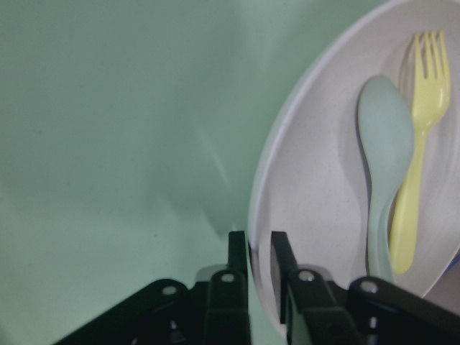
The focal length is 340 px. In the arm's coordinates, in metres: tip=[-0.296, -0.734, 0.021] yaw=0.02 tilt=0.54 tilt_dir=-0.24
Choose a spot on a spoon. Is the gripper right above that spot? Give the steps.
Spoon: pixel (385, 126)
Going straight down, the gripper lands at: (260, 252)
Error right in the image ≈ 0.087 m
Error up in the image ≈ 0.049 m
Image right, in the arm's axes = (cos(yaw), sin(yaw)) = (cos(0.02), sin(0.02)) = (1.000, 0.020)
Image up, in the arm's axes = (-sin(yaw), cos(yaw)) = (-0.020, 1.000)
Move = error right × image right + error up × image up = 0.087 × (1.000, 0.020) + 0.049 × (-0.020, 1.000) = (0.086, 0.051) m
Goal = tip + move = (-0.296, -0.734) + (0.086, 0.051) = (-0.210, -0.683) m
Distance to move = √(0.086² + 0.051²) = 0.100 m
Lined up (within 0.02 m)? 0.100 ≥ 0.02, so no
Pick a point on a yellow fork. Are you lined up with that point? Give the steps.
Yellow fork: pixel (432, 75)
Going straight down, the gripper lands at: (260, 252)
Error right in the image ≈ 0.115 m
Error up in the image ≈ 0.076 m
Image right, in the arm's axes = (cos(yaw), sin(yaw)) = (cos(0.02), sin(0.02)) = (1.000, 0.020)
Image up, in the arm's axes = (-sin(yaw), cos(yaw)) = (-0.020, 1.000)
Move = error right × image right + error up × image up = 0.115 × (1.000, 0.020) + 0.076 × (-0.020, 1.000) = (0.113, 0.078) m
Goal = tip + move = (-0.296, -0.734) + (0.113, 0.078) = (-0.183, -0.656) m
Distance to move = √(0.113² + 0.078²) = 0.137 m
Lined up (within 0.02 m)? 0.137 ≥ 0.02, so no
